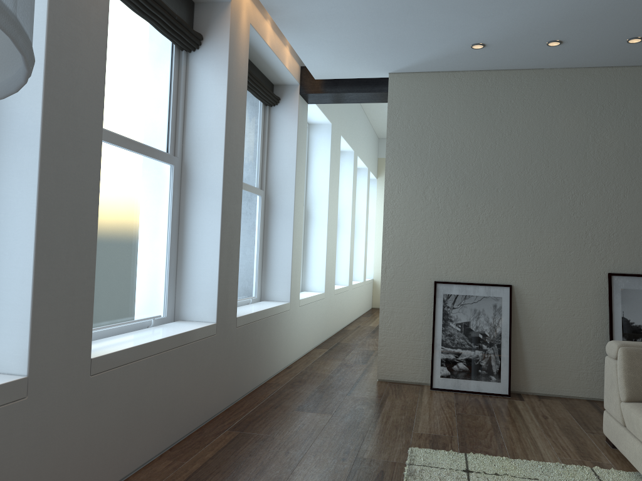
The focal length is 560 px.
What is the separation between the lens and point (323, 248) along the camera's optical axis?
762cm

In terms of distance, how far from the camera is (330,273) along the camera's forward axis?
7.90 meters

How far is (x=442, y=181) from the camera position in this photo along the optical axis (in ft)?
17.4

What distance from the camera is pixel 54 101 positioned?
224 centimetres

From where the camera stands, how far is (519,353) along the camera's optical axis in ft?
16.7

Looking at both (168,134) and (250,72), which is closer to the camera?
(168,134)

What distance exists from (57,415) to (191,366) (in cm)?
127

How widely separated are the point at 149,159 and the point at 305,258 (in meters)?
4.23

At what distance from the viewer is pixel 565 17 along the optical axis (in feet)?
13.3

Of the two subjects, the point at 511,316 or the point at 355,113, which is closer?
the point at 511,316

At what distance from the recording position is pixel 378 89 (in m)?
5.74

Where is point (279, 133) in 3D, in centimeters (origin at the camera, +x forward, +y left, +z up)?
(596, 45, 115)

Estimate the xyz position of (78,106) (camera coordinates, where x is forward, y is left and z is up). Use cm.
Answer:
(239, 104, 58)

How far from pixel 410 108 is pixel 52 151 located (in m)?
3.81

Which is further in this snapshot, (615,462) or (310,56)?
(310,56)

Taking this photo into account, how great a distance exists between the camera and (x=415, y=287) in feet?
17.4

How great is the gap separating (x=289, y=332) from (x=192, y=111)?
2736 mm

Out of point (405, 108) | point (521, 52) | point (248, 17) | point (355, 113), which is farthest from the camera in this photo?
point (355, 113)

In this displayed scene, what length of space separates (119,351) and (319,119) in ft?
17.3

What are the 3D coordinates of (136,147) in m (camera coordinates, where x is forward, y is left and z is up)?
(3.45, 1.14, 0.58)

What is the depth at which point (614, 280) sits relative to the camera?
492cm

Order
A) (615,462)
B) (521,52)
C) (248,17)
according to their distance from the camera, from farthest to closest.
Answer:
1. (521,52)
2. (248,17)
3. (615,462)

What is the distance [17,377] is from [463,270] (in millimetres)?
3991
